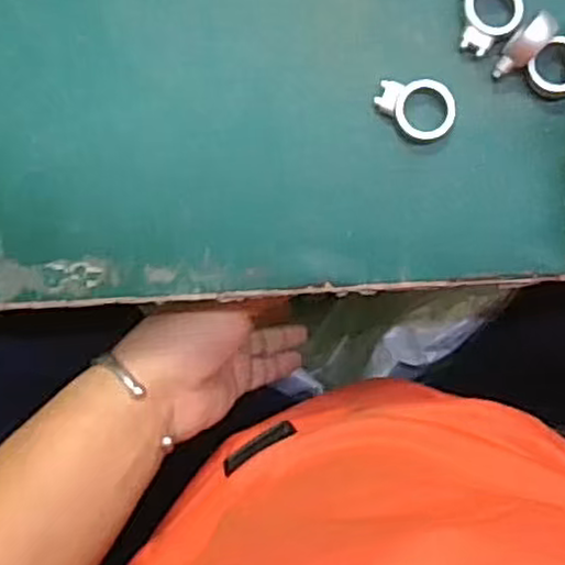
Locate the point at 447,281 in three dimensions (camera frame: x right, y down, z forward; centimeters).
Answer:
(7.2, 0.0, 32.0)

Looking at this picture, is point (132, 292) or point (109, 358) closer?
point (132, 292)

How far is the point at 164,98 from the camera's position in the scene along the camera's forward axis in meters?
0.323

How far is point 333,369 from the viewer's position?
0.692 metres

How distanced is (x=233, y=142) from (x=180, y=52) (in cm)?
4.5

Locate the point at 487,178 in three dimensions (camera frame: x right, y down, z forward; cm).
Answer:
(9.0, -4.5, 31.6)

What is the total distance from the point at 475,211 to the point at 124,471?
19.4cm

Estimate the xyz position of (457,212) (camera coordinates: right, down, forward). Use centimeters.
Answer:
(7.6, -3.0, 31.7)

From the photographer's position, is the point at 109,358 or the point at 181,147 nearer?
the point at 181,147

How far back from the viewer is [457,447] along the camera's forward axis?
1.063 ft

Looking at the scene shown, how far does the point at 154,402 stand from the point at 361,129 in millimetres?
161

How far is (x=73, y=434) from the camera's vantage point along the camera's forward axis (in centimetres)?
35.9

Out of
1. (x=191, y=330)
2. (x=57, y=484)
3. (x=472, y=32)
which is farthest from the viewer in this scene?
(x=191, y=330)

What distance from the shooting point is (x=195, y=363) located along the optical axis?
1.268 feet

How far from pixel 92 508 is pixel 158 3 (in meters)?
0.218

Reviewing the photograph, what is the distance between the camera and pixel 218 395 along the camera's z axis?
0.407 metres

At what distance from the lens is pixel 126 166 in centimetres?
32.6

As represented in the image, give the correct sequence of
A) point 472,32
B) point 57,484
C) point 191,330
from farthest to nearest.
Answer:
point 191,330, point 57,484, point 472,32

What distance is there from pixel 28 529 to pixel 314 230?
164 mm

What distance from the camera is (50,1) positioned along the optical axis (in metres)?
0.323

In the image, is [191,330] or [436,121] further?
[191,330]

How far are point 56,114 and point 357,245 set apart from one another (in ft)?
0.447

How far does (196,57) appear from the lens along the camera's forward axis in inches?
12.62
